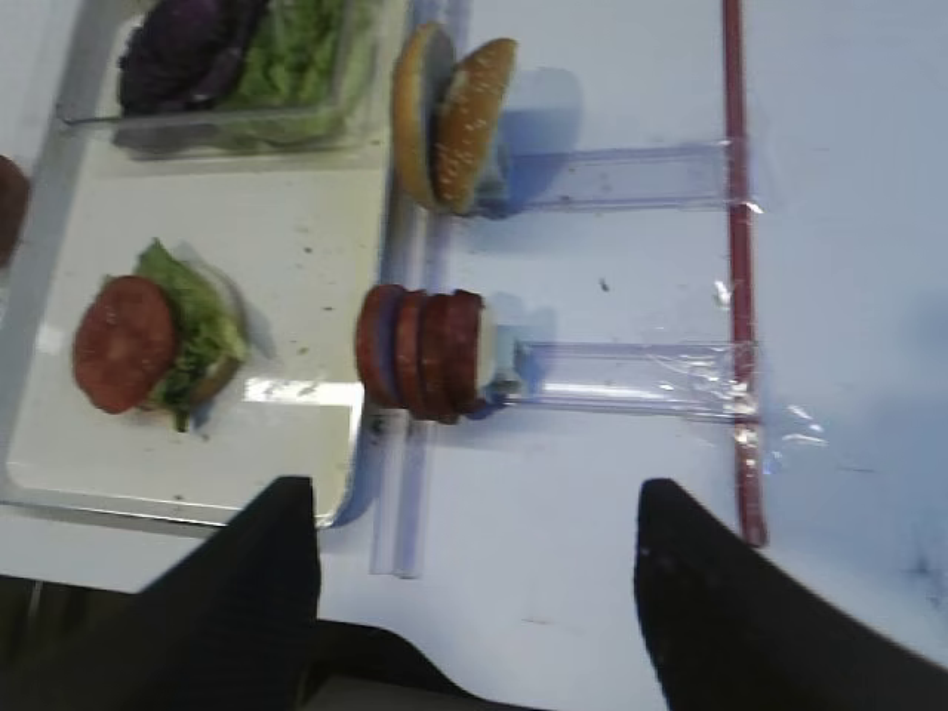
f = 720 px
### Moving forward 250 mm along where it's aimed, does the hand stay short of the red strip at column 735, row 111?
yes

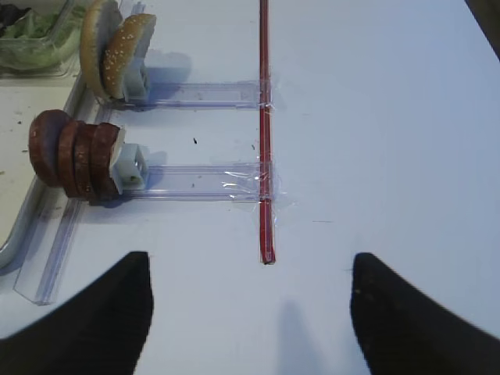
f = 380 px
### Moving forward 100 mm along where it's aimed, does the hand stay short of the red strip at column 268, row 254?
yes

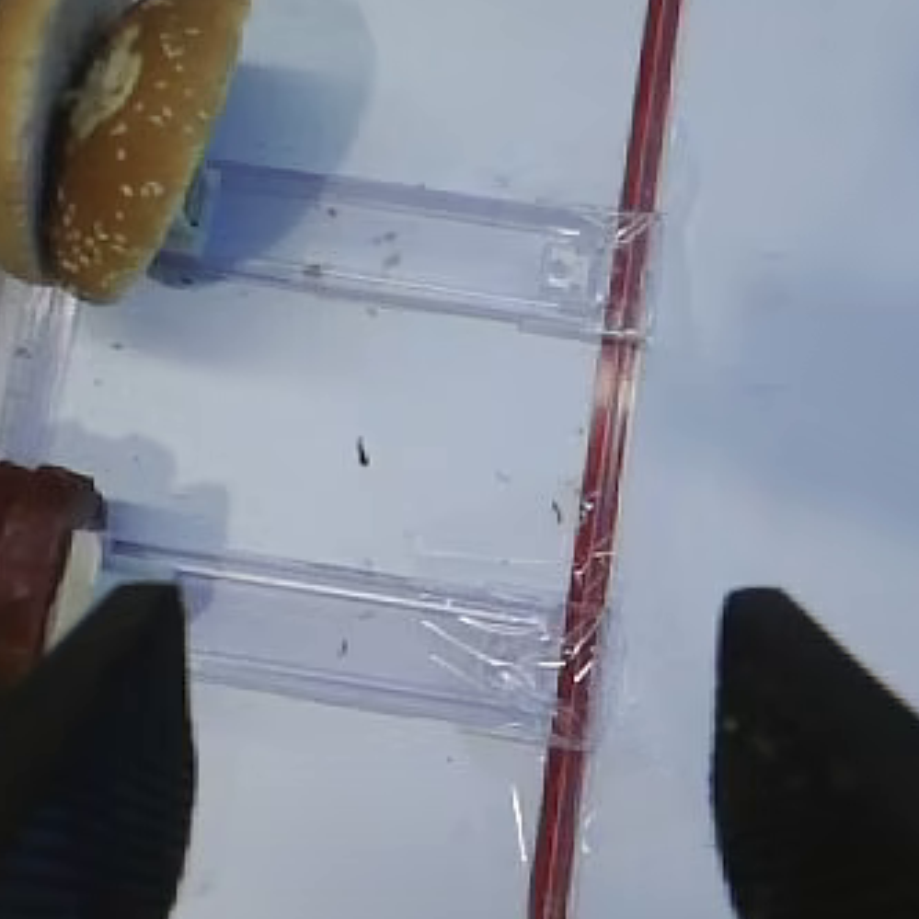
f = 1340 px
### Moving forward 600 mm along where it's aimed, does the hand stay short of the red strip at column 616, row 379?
no

